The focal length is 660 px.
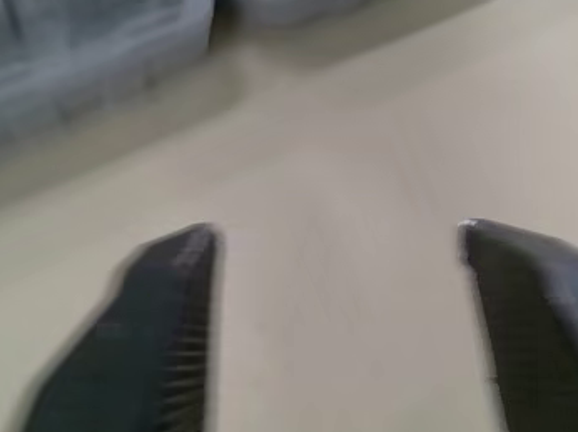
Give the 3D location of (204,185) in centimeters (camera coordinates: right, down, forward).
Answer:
(-2.2, -0.7, 16.2)

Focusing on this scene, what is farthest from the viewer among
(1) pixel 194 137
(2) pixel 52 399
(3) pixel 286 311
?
(1) pixel 194 137

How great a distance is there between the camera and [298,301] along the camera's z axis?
5.68 inches

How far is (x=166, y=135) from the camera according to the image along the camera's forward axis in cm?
16.8

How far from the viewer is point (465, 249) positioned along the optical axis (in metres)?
0.10

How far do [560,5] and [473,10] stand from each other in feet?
0.10

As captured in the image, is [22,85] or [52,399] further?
[22,85]

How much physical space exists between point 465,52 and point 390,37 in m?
0.02

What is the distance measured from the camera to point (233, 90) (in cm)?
17.7

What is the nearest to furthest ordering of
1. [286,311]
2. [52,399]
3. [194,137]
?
[52,399] < [286,311] < [194,137]

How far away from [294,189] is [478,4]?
0.09 metres

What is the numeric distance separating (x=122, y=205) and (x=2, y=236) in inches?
1.12

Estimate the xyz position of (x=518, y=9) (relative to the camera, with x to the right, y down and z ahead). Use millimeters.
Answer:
(72, -65, 200)

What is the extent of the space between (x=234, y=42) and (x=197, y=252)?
112 mm

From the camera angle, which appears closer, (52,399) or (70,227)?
(52,399)

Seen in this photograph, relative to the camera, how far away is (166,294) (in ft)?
0.24

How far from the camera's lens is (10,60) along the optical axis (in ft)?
0.56

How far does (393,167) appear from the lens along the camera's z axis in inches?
6.64

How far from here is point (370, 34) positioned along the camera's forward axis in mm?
190

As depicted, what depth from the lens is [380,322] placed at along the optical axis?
0.14 metres

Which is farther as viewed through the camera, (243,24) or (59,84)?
(243,24)

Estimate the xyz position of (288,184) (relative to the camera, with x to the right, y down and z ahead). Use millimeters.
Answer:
(-1, -8, 164)

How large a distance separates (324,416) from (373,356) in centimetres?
1.8
